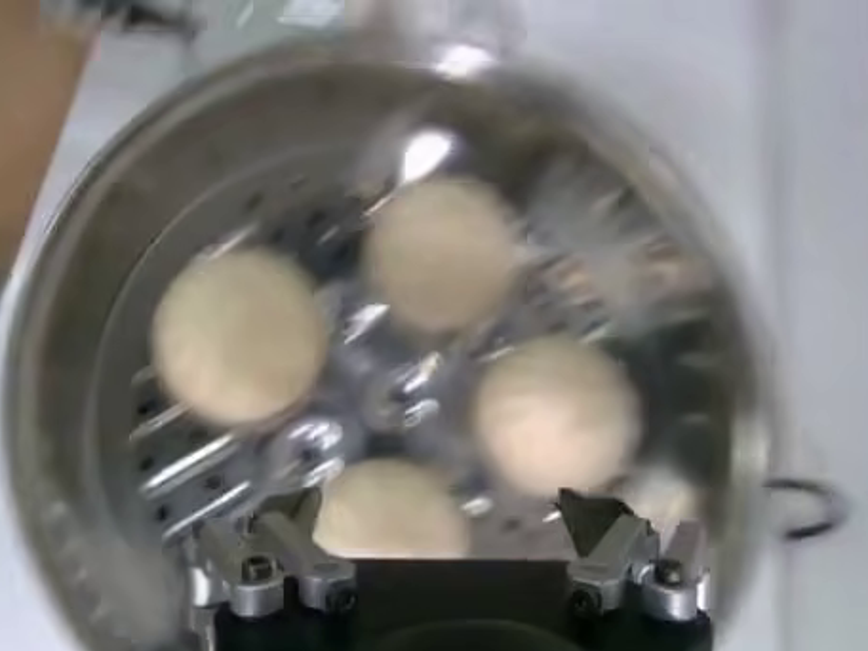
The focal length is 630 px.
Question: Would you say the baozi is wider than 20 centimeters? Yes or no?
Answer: No

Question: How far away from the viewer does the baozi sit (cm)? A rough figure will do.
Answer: About 26 centimeters

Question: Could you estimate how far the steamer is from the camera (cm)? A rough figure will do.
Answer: About 23 centimeters

